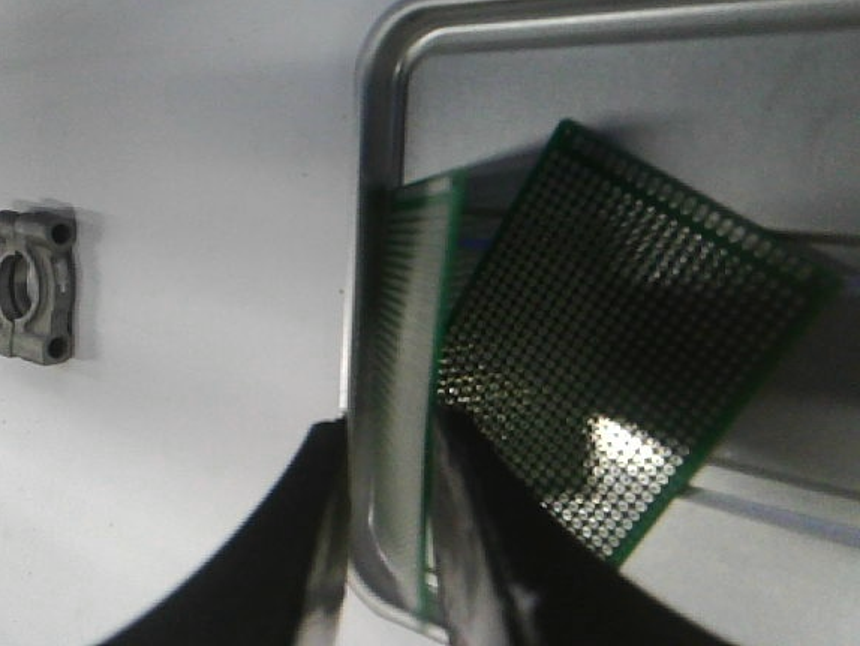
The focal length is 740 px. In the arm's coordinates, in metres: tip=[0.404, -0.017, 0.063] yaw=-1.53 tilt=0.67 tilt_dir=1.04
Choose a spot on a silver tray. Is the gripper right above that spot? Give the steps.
Silver tray: at (718, 68)
Going straight down, the gripper lands at: (530, 409)
Gap right in the image ~ 0.039 m
Gap up in the image ~ 0.067 m
Image right, in the arm's axes = (cos(yaw), sin(yaw)) = (cos(-1.53), sin(-1.53)) = (0.041, -0.999)
Image up, in the arm's axes = (-sin(yaw), cos(yaw)) = (0.999, 0.041)
Move = gap right * image right + gap up * image up = 0.039 * (0.041, -0.999) + 0.067 * (0.999, 0.041) = (0.069, -0.036) m
Target = tip + move = (0.404, -0.017) + (0.069, -0.036) = (0.473, -0.053) m
Length of the move = sqrt(0.069**2 + (-0.036)**2) = 0.078 m
Lined up (within 0.02 m)? 0.078 >= 0.02, so no
